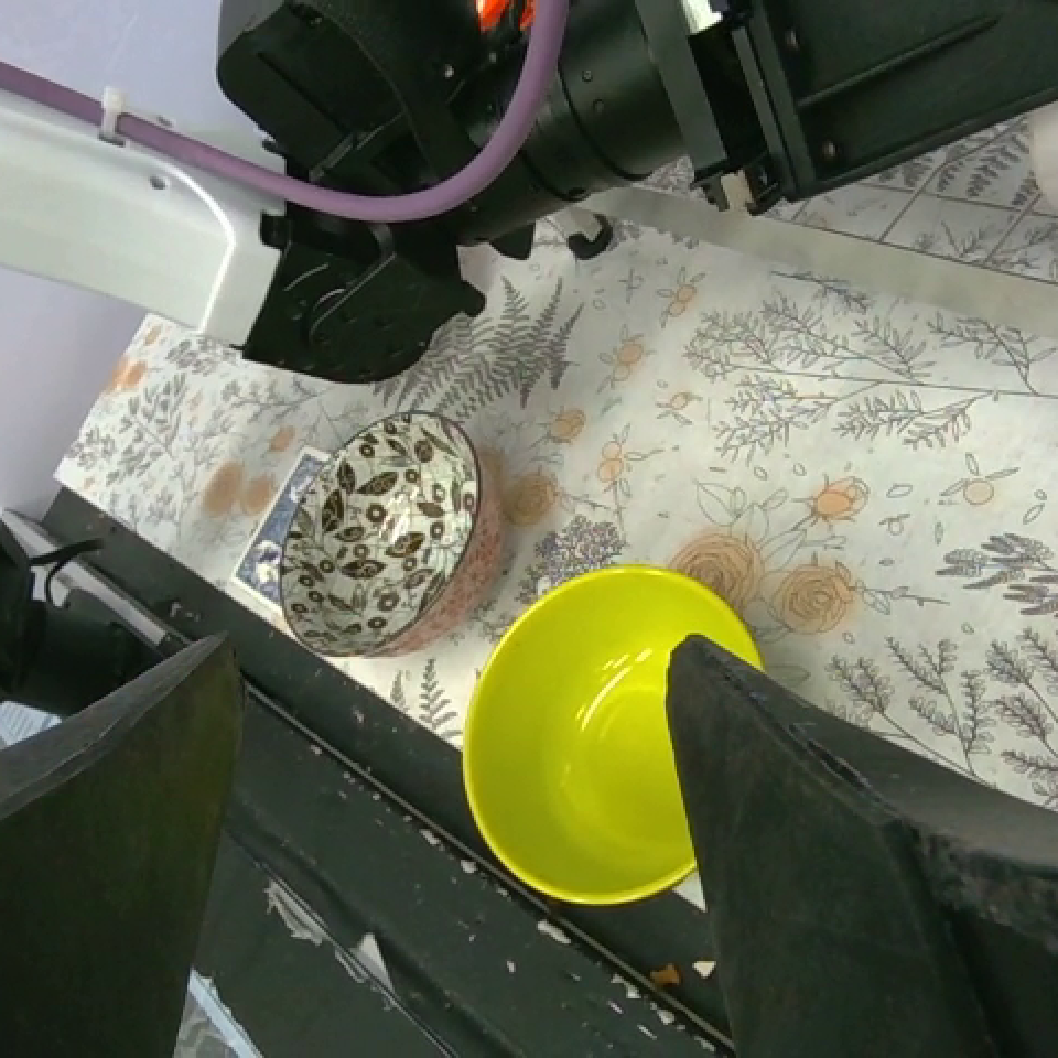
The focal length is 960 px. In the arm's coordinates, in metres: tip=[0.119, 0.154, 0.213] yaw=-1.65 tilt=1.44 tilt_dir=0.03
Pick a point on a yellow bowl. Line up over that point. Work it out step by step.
Yellow bowl: pixel (567, 765)
Spot straight below the gripper: (881, 870)
Gap right in the picture ~ -0.101 m
Gap up in the picture ~ 0.048 m
Picture right, in the arm's axes = (cos(yaw), sin(yaw)) = (cos(-1.65), sin(-1.65)) = (-0.079, -0.997)
Picture up, in the arm's axes = (-sin(yaw), cos(yaw)) = (0.997, -0.079)
Move = gap right * picture right + gap up * picture up = -0.101 * (-0.079, -0.997) + 0.048 * (0.997, -0.079) = (0.056, 0.097) m
Target = tip + move = (0.119, 0.154) + (0.056, 0.097) = (0.175, 0.251) m
Length of the move = sqrt(0.056**2 + 0.097**2) = 0.112 m
Lined up before moving (within 0.02 m)? 0.112 >= 0.02, so no
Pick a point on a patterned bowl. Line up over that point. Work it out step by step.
Patterned bowl: pixel (391, 541)
Spot straight below the gripper: (881, 870)
Gap right in the picture ~ -0.193 m
Gap up in the picture ~ 0.177 m
Picture right, in the arm's axes = (cos(yaw), sin(yaw)) = (cos(-1.65), sin(-1.65)) = (-0.079, -0.997)
Picture up, in the arm's axes = (-sin(yaw), cos(yaw)) = (0.997, -0.079)
Move = gap right * picture right + gap up * picture up = -0.193 * (-0.079, -0.997) + 0.177 * (0.997, -0.079) = (0.192, 0.178) m
Target = tip + move = (0.119, 0.154) + (0.192, 0.178) = (0.311, 0.332) m
Length of the move = sqrt(0.192**2 + 0.178**2) = 0.262 m
Lined up before moving (within 0.02 m)? 0.262 >= 0.02, so no
